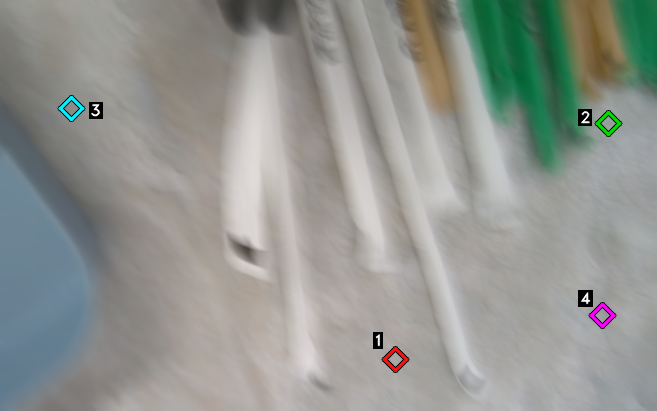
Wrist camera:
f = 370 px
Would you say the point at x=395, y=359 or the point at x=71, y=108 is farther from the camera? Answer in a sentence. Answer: The point at x=395, y=359 sits farther back.
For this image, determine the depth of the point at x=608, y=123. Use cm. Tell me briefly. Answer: 19.9 centimetres or so.
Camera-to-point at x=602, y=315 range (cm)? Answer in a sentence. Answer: The camera is 21.9 centimetres from the point at x=602, y=315.
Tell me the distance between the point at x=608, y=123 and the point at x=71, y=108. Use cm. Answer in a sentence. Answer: I get 22.4 centimetres.
